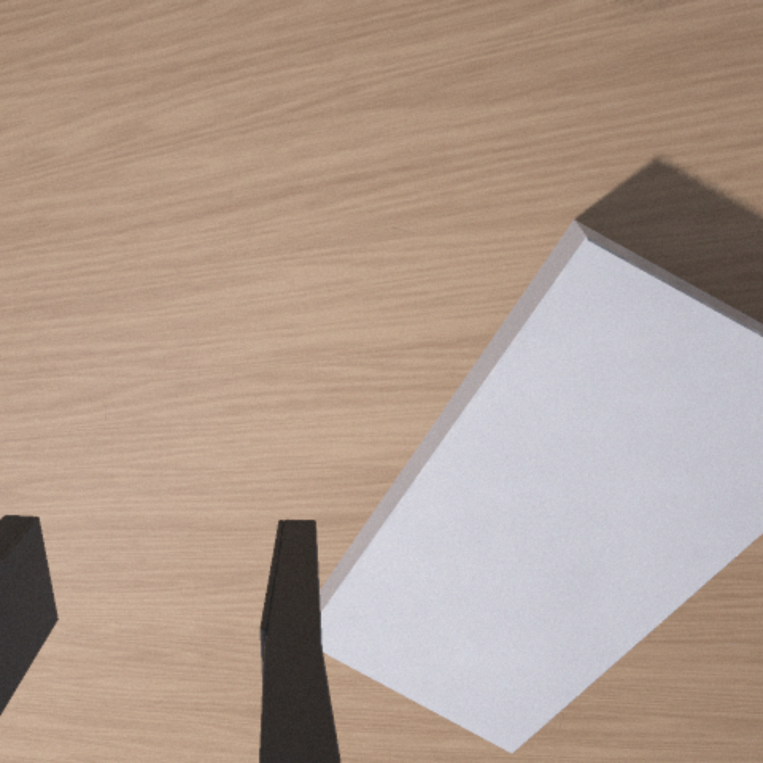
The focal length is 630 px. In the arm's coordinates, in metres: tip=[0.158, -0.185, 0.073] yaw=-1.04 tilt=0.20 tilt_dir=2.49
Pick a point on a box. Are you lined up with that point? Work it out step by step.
Box: pixel (577, 490)
Spot straight below the gripper: (328, 315)
Offset right in the image ≈ 0.096 m
Offset up in the image ≈ -0.049 m
Image right, in the arm's axes = (cos(yaw), sin(yaw)) = (cos(-1.04), sin(-1.04)) = (0.506, -0.862)
Image up, in the arm's axes = (-sin(yaw), cos(yaw)) = (0.862, 0.506)
Move = offset right * image right + offset up * image up = 0.096 * (0.506, -0.862) + (-0.049) * (0.862, 0.506) = (0.006, -0.108) m
Target = tip + move = (0.158, -0.185) + (0.006, -0.108) = (0.164, -0.293) m
Length of the move = sqrt(0.006^2 + (-0.108)^2) = 0.108 m
Lined up (within 0.02 m)? 0.108 >= 0.02, so no
